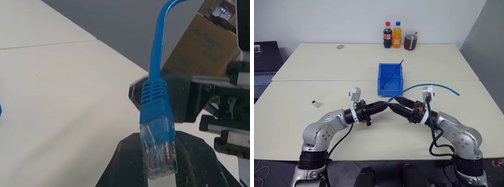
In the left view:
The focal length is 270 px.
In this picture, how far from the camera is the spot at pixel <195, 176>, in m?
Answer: Its depth is about 0.066 m.
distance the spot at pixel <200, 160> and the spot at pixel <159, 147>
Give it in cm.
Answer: Roughly 1.6 cm.
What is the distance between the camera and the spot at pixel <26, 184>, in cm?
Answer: The camera is 21.0 cm from the spot at pixel <26, 184>.
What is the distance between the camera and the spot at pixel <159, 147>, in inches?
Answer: Roughly 3.4 in from the viewpoint.
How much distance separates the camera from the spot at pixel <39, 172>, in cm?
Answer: It's roughly 22.6 cm from the lens.
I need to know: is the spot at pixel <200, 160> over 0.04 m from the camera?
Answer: Yes
